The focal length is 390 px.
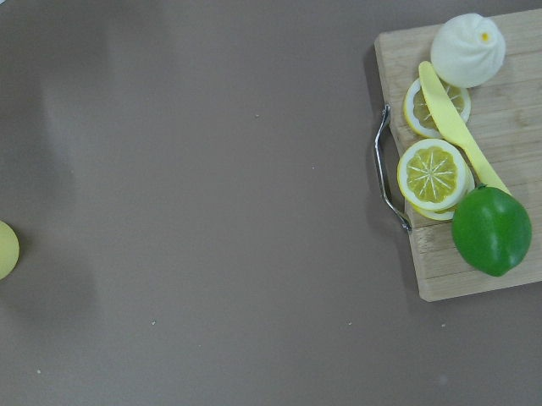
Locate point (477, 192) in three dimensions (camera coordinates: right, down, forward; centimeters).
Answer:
(16.2, -1.0, 31.1)

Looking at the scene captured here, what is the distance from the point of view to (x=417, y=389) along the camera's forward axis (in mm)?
351

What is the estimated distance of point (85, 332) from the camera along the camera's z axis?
0.347 m

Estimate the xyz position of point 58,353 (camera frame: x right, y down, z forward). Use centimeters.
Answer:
(-18.7, 13.1, 34.6)

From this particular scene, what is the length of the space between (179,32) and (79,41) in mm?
91

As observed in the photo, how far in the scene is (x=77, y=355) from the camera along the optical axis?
1.136ft

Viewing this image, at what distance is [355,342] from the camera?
352 mm

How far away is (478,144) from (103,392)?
396mm

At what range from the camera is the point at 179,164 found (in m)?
0.355

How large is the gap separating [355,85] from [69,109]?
0.261 m

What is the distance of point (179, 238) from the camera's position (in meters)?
0.353

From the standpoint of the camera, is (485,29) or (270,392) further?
(270,392)

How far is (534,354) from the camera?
0.355 m

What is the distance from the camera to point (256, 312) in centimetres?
35.1

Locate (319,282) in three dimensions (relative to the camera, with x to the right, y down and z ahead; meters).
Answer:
(0.043, 0.069, 0.354)

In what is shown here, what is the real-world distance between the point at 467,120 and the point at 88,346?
0.387 metres

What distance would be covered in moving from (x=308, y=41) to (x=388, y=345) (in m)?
0.285

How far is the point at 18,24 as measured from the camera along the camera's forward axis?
1.176 feet

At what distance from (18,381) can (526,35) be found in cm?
54.7
